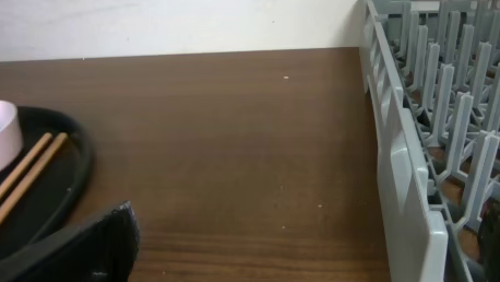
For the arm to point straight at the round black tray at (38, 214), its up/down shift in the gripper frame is 16.6 centimetres down.
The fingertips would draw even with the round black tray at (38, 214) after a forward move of 17.1 centimetres.
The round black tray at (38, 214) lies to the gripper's left.
